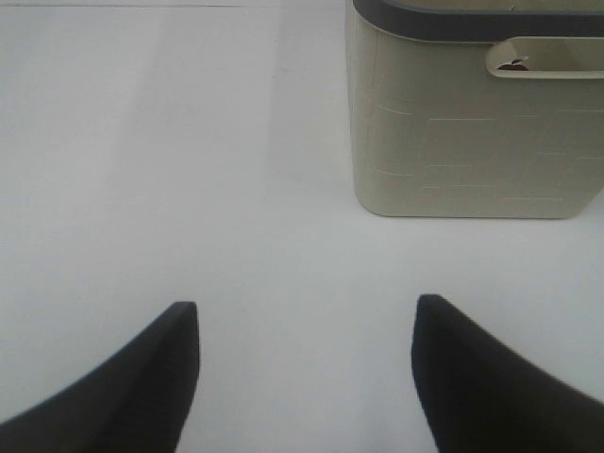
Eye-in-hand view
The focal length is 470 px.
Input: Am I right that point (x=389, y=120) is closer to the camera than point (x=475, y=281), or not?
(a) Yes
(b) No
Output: (a) Yes
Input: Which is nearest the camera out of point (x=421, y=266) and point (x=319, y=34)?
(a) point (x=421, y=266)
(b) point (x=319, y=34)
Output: (a) point (x=421, y=266)
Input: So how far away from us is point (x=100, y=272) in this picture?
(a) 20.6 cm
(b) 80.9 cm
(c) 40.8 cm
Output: (c) 40.8 cm
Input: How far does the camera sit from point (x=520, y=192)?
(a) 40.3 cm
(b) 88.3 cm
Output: (a) 40.3 cm
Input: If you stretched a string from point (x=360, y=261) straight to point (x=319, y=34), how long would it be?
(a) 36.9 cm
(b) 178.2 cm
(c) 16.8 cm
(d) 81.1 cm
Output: (a) 36.9 cm
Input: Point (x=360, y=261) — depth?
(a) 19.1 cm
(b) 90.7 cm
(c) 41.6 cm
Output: (c) 41.6 cm
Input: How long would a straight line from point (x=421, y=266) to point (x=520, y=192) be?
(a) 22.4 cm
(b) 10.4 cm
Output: (b) 10.4 cm
